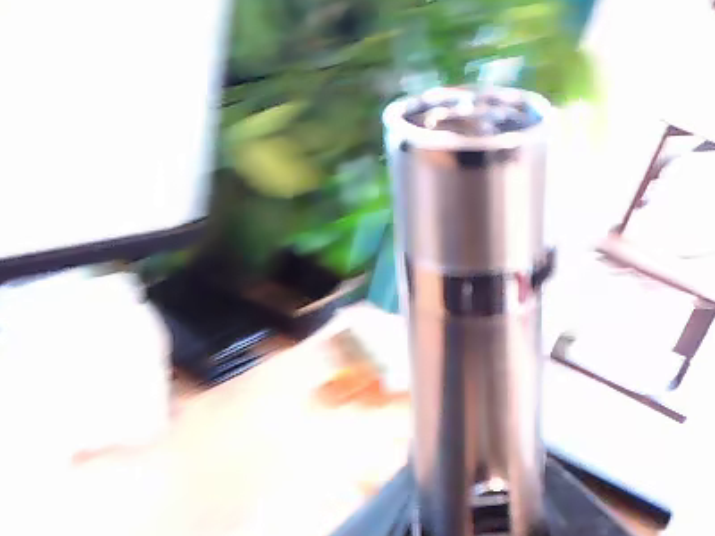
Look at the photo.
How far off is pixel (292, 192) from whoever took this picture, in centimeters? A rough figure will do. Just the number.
62

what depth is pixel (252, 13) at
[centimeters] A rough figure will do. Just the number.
65

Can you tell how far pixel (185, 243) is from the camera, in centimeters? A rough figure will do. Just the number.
57

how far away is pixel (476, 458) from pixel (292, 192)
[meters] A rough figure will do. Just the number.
0.54

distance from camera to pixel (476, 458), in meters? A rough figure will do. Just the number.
0.09

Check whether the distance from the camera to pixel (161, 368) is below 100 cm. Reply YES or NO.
YES.

